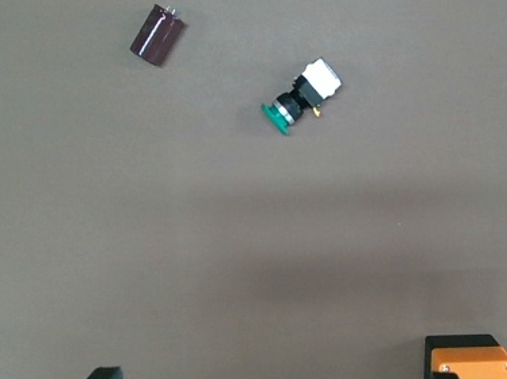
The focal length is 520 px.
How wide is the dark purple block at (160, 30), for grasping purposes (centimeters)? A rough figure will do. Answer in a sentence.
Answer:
The estimated width of the dark purple block at (160, 30) is 3 centimeters.
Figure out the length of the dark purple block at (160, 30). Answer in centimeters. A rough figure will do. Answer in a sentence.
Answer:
End to end, the dark purple block at (160, 30) spans about 5 centimeters.
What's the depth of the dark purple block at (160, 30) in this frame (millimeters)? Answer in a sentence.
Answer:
The distance between the lens and the dark purple block at (160, 30) is 492 millimeters.
